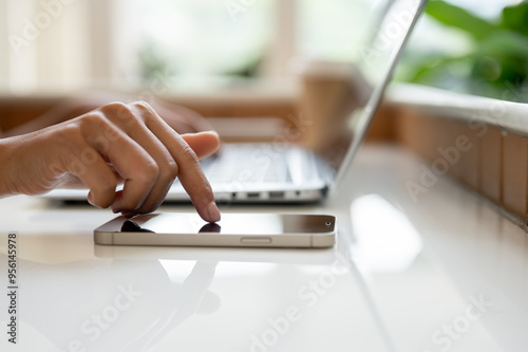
1. Hey, how wide's the blurred beige cup at (326, 99)?
Options: 112 mm | 79 mm
79 mm
2. What is the longest dimension of the blurred beige cup at (326, 99)?
Options: 1153 mm | 242 mm | 111 mm | 528 mm
111 mm
3. The smartphone at (221, 229): how long?
Options: 144 mm | 268 mm
144 mm
